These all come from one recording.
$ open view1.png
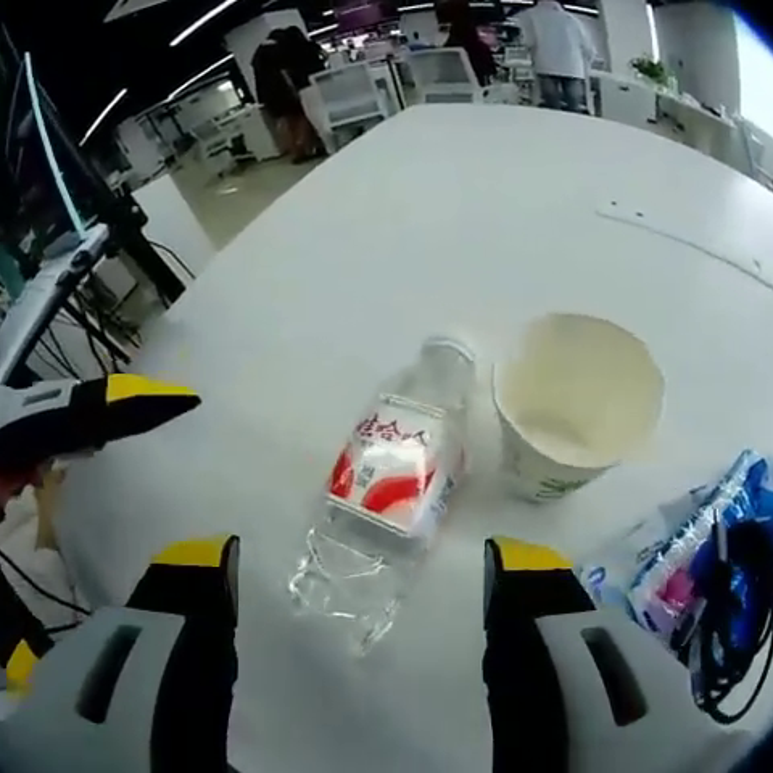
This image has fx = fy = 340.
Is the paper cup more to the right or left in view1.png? right
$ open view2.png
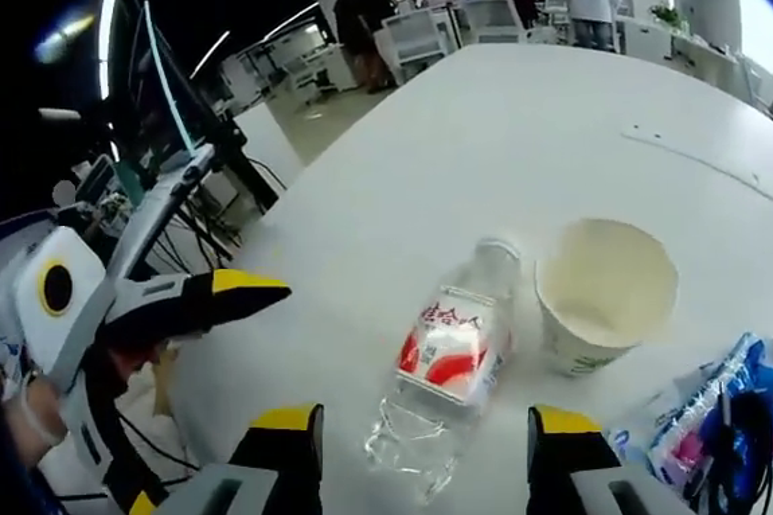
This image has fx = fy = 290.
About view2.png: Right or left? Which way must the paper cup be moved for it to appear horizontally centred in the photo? left
